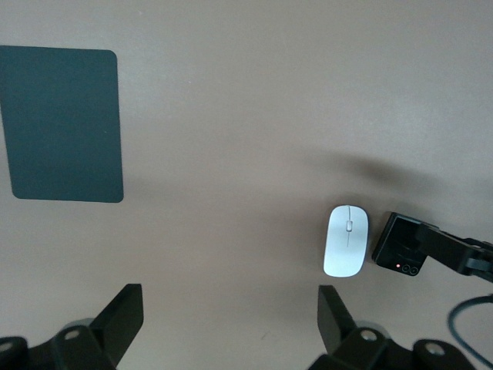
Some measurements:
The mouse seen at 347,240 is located 0.30 m from the end effector's fingertips.
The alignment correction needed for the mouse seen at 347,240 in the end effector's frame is 0.15 m to the right and 0.03 m down.
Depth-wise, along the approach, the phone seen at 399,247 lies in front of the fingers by 0.27 m.
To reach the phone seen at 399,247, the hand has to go right.
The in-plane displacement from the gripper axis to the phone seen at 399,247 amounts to 0.23 m to the right and 0.05 m down.
